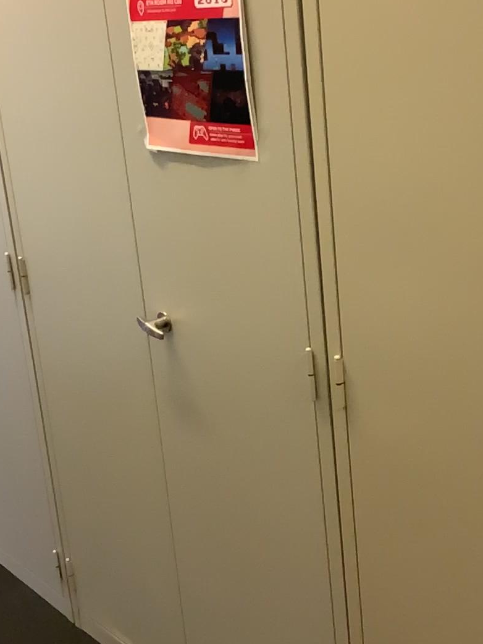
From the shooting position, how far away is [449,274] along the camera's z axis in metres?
1.34

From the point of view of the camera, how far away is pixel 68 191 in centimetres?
204

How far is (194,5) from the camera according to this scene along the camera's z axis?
1554mm

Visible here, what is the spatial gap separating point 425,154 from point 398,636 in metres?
0.81

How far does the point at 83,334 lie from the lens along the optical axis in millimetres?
2175

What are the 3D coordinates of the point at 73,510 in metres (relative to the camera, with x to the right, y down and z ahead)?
(-0.41, 0.46, 2.45)

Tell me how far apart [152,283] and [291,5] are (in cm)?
68

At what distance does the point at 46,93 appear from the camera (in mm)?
1999

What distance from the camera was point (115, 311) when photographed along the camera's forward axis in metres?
2.04

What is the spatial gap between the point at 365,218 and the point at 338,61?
229 mm

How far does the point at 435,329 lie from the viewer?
1388 millimetres

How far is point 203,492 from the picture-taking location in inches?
78.4

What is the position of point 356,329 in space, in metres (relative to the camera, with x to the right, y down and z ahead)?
(0.17, 0.01, 1.51)

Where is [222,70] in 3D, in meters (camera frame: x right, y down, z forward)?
(-0.03, -0.40, 1.56)

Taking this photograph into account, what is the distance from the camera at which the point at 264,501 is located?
184 cm
